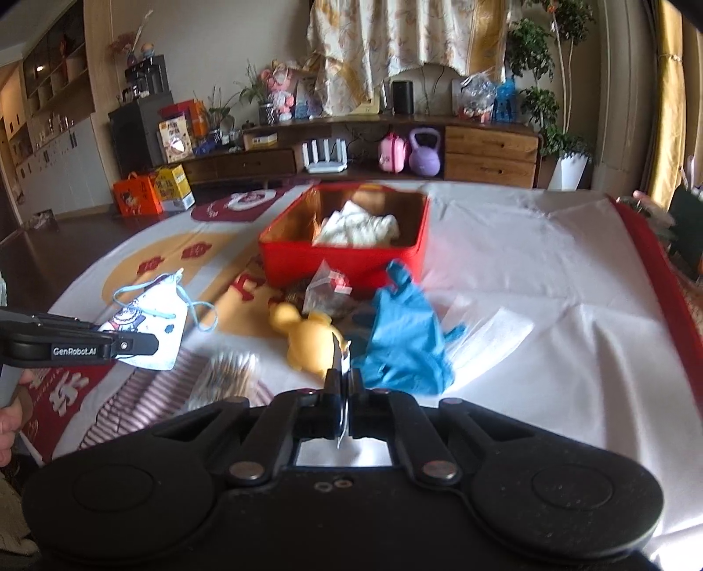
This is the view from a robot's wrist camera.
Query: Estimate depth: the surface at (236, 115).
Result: 2.00 m
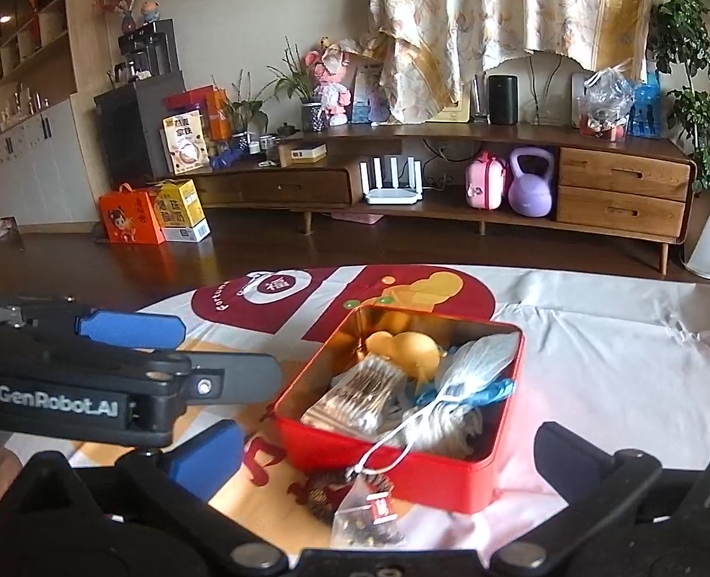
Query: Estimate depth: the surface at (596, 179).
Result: 1.44 m
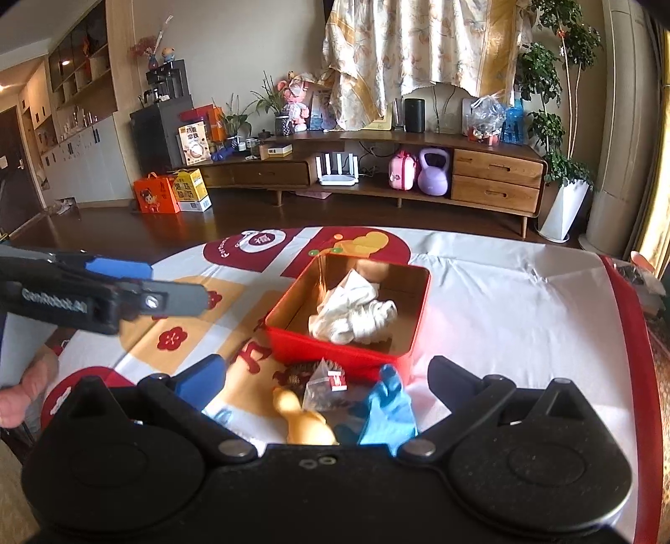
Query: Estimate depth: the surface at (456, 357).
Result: 0.39 m
